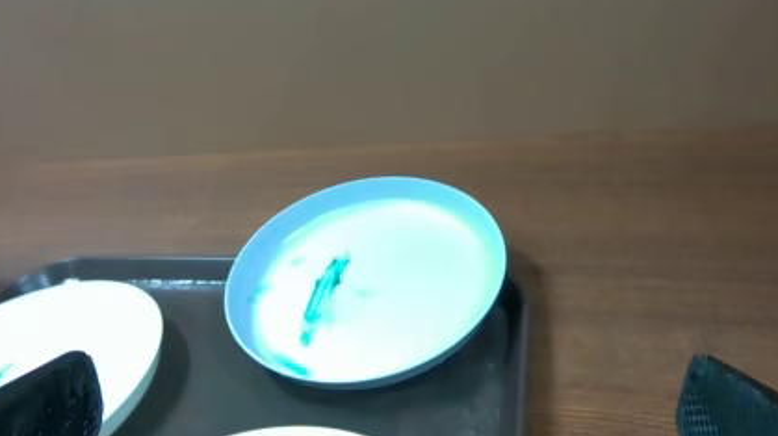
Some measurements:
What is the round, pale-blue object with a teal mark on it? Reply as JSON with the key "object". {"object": "plate"}
Say whether the arm needs to shift left or right to align with the pale-blue plate near (x=366, y=277). Use a full sentence. Horizontally, the pale-blue plate near (x=366, y=277) is offset from the gripper to the left.
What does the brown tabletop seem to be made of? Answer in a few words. Wood or wood-effect laminate
Would the pale-blue plate near (x=366, y=277) remain out ahead of the end effector after it moves 58 cm forward? True or false? false
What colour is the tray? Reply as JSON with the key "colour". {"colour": "dark grey"}
